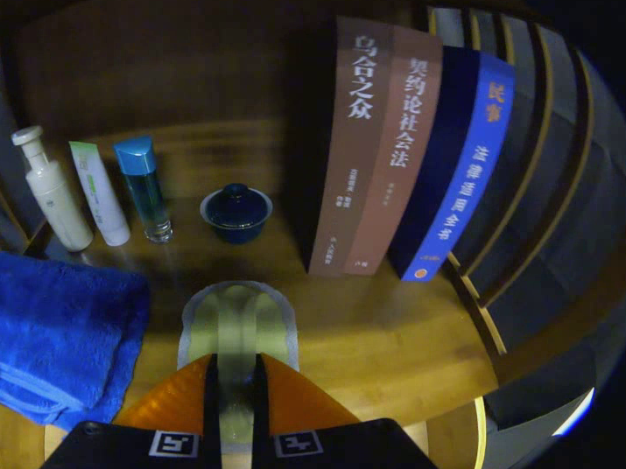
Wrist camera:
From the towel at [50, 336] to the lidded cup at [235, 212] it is 21.4cm.
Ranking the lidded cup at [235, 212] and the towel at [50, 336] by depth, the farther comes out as the lidded cup.
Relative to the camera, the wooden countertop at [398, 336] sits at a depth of 24.7cm.
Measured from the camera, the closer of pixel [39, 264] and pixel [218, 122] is pixel [39, 264].
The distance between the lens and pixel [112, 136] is 27.2cm.
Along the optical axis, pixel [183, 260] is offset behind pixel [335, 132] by 9.7cm.
